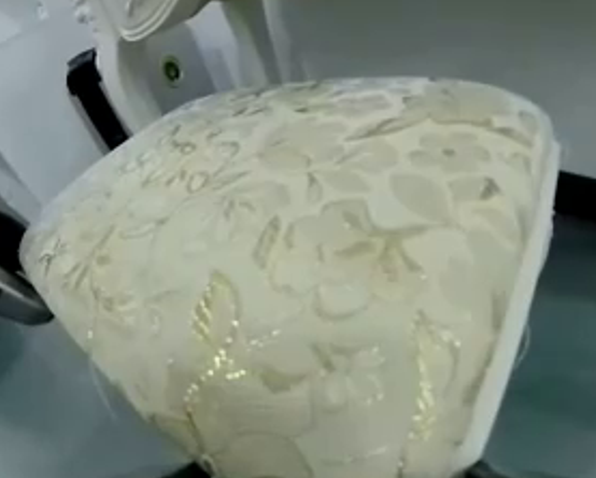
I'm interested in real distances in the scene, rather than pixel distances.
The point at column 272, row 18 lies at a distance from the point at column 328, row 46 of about 0.15 meters.
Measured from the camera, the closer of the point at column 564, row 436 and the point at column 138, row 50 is the point at column 564, row 436.
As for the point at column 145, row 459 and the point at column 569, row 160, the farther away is the point at column 569, row 160.
